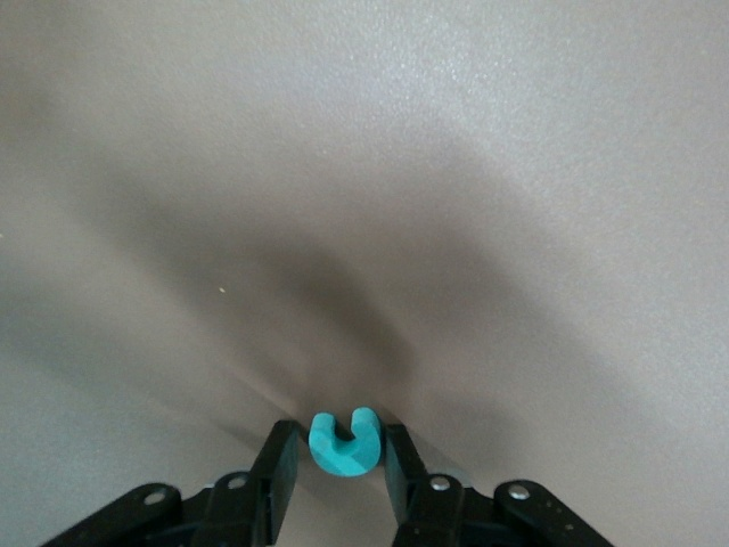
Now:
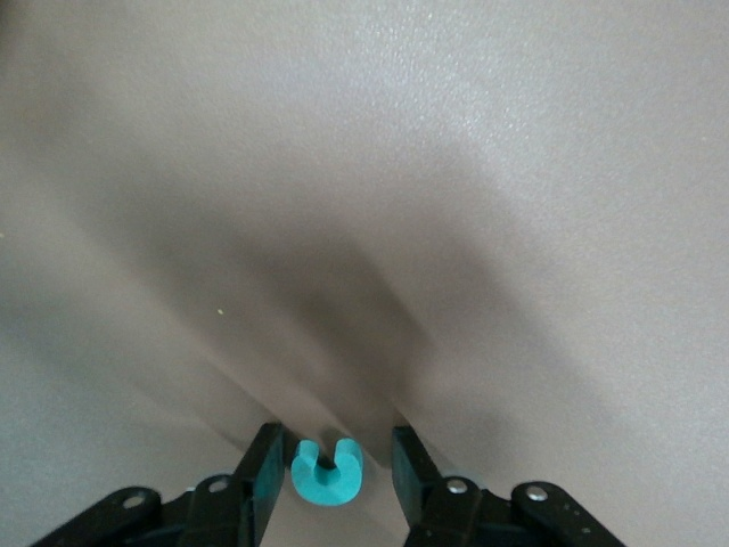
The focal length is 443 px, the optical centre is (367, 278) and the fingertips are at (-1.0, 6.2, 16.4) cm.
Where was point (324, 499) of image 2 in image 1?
[343, 470]
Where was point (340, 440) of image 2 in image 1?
[356, 409]
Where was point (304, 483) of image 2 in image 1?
[323, 455]
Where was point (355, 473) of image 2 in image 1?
[374, 441]
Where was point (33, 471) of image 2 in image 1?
[60, 467]
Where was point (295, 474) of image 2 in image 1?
[313, 446]
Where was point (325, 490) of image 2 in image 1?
[344, 460]
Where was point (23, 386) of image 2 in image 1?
[39, 385]
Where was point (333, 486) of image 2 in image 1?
[352, 455]
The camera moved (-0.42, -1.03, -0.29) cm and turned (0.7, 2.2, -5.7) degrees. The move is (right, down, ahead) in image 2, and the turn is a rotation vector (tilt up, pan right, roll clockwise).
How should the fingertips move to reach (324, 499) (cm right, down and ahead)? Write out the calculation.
Same point in image 1: (343, 470)
Lens distortion: small
Without the rotation = (343, 470) rotated by (-0.7, -2.2, 5.7) degrees = (306, 473)
Shift in y = 473 - 499 = -26 px
Pixels from centre = 473 - 278 = 195 px
Depth = (focal length × move down - pixels from centre × move ahead) / shift = (443 × (-1.03) - 195 × (-0.29)) / (-26) = (-456.29 - (-56.55)) / (-26) = -399.74 / (-26) = 15.4 cm
Right of the camera = (x - centre x) × depth / focal length = (324 - 367) × 15.4 / 443 = -1.5 cm
Down from the camera = (y - centre y) × depth / focal length = (499 - 278) × 15.4 / 443 = 7.7 cm
From the fingertips = (right, down, depth) - fingertips = (-1.5, 7.7, 15.4) - (-1.0, 6.2, 16.4) = (-0.5, 1.5, -1.0) cm
If I closed now, would that point be between the fingertips? maybe
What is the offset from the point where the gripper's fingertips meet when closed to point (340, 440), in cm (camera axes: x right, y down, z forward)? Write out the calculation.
Same point in image 1: (356, 409)
Lens distortion: small
Without the rotation = (356, 409) rotated by (-0.7, -2.2, 5.7) degrees = (326, 413)
Shift in y = 413 - 440 = -27 px
Pixels from centre = 413 - 278 = 135 px
Depth = (focal length × move down - pixels from centre × move ahead) / shift = (443 × (-1.03) - 135 × (-0.29)) / (-27) = (-456.29 - (-39.15)) / (-27) = -417.14 / (-27) = 15.4 cm
Right of the camera = (x - centre x) × depth / focal length = (340 - 367) × 15.4 / 443 = -0.9 cm
Down from the camera = (y - centre y) × depth / focal length = (440 - 278) × 15.4 / 443 = 5.6 cm
From the fingertips = (right, down, depth) - fingertips = (-0.9, 5.6, 15.4) - (-1.0, 6.2, 16.4) = (0.1, -0.6, -1.0) cm
If I closed now, would that point be between the fingertips? yes
